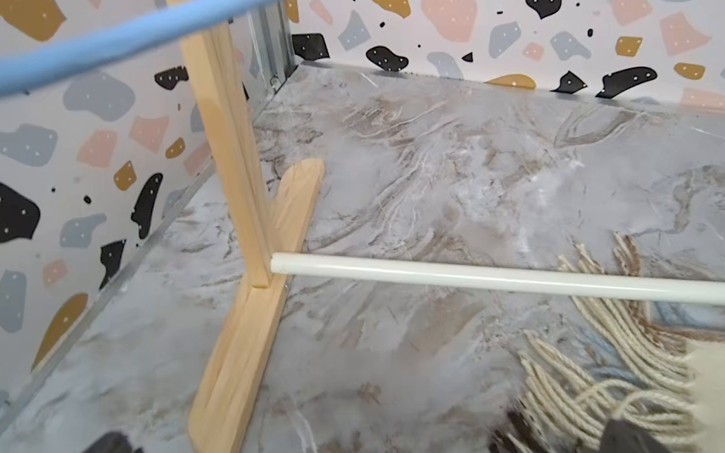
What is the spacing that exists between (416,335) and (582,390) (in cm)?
9.3

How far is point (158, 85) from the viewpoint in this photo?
0.409 m

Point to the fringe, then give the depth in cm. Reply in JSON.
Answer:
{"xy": [575, 395], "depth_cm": 25.7}

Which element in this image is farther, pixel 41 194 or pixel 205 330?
pixel 41 194

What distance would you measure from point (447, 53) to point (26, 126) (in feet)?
1.214

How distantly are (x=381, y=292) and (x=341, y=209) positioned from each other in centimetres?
8.0

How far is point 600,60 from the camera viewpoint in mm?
435

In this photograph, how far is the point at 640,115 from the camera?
0.418 metres

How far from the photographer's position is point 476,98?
0.451 meters

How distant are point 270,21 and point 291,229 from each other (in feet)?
0.854

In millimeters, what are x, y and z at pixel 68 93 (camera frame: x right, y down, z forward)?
(-209, -90, 334)

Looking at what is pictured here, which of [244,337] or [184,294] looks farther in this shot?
[184,294]

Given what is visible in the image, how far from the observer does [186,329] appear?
0.997 feet

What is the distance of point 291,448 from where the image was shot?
25.3cm

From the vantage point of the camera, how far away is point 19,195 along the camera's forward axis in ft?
1.036

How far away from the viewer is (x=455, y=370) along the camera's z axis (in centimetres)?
27.3

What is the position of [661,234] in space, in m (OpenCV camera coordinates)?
(0.211, 0.004, 0.331)

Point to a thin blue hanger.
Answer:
(114,52)

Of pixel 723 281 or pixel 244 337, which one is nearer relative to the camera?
pixel 244 337
